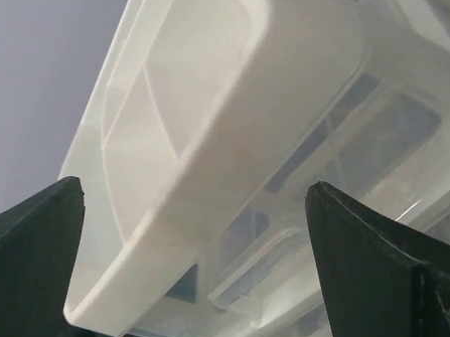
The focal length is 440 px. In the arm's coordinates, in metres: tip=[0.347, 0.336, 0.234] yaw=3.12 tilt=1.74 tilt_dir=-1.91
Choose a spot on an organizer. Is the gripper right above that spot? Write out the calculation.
Organizer: at (306, 67)
Spot straight below the gripper: (193, 191)
Offset right in the picture ≈ 0.056 m
Offset up in the picture ≈ -0.004 m
Picture right, in the arm's axes = (cos(yaw), sin(yaw)) = (cos(3.12), sin(3.12)) = (-1.000, 0.022)
Picture up, in the arm's axes = (-sin(yaw), cos(yaw)) = (-0.022, -1.000)
Move = offset right × picture right + offset up × picture up = 0.056 × (-1.000, 0.022) + (-0.004) × (-0.022, -1.000) = (-0.056, 0.005) m
New position = tip + move = (0.347, 0.336) + (-0.056, 0.005) = (0.291, 0.341) m
Distance to move = √((-0.056)² + 0.005²) = 0.056 m
Lined up (within 0.02 m)? 0.056 ≥ 0.02, so no
